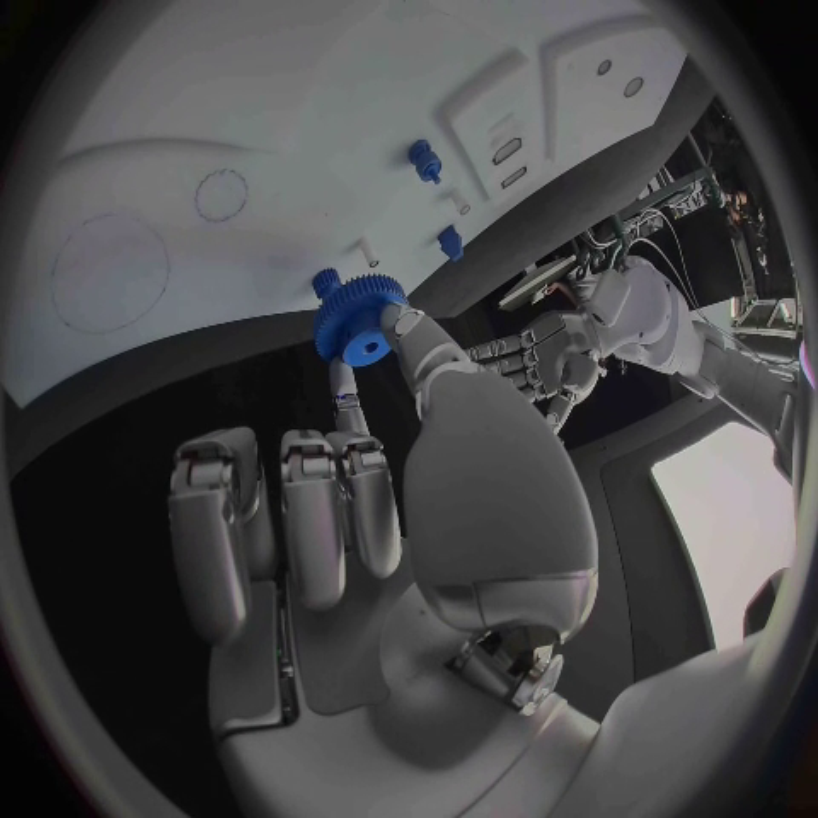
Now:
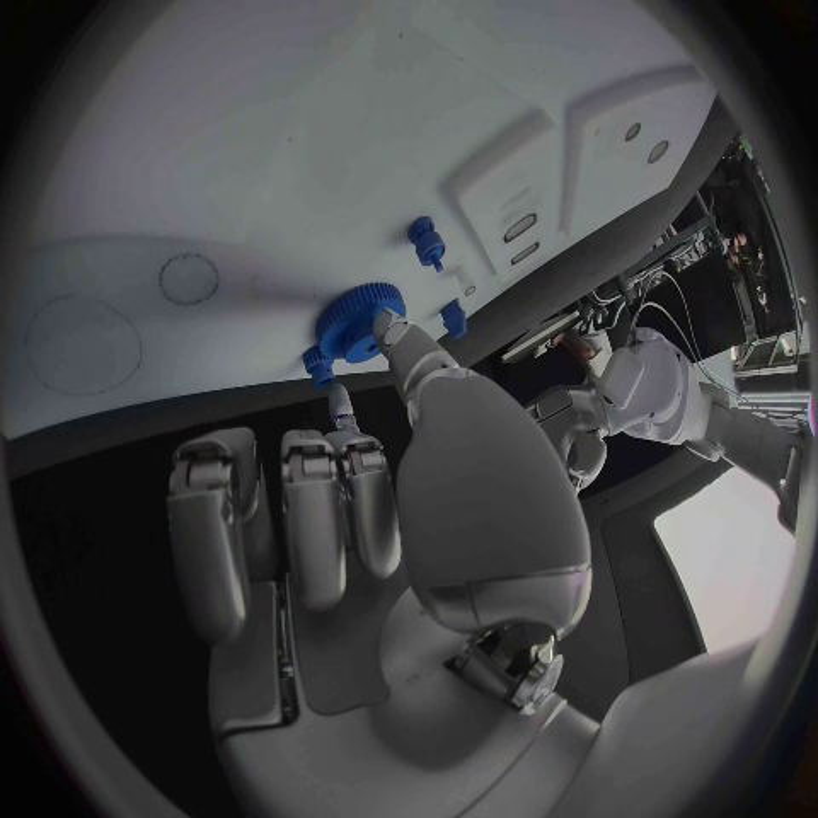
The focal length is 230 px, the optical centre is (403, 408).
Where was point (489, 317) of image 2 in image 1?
[485, 249]
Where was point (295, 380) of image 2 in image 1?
[307, 311]
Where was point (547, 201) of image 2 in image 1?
[531, 128]
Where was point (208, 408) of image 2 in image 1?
[224, 344]
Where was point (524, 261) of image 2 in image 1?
[514, 185]
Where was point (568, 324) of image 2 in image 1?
[565, 269]
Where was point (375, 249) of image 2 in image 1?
[381, 170]
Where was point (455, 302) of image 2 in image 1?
[452, 227]
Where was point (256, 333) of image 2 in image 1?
[274, 253]
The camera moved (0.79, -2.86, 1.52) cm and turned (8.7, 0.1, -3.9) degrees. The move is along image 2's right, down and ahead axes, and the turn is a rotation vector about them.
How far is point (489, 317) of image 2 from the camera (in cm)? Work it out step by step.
Match in image 1: (485, 249)
Lens distortion: too large to triangulate
Depth by eye ≈ 30.8 cm
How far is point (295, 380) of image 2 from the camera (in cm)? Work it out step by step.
Match in image 1: (307, 311)
Lens distortion: too large to triangulate
Depth by eye ≈ 19.1 cm
